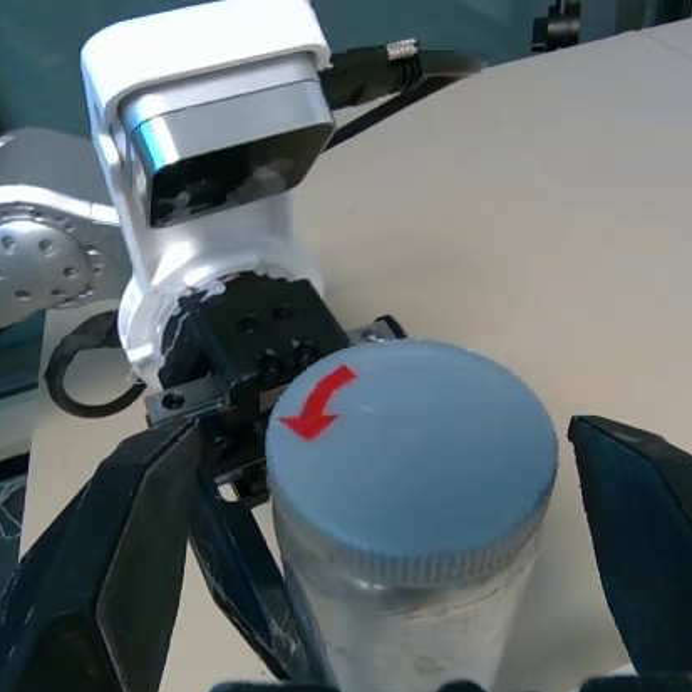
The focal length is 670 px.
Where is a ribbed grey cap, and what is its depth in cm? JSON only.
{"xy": [423, 486], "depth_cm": 11.4}
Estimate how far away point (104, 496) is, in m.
0.091
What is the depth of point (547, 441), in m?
0.118
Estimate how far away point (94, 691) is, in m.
0.079
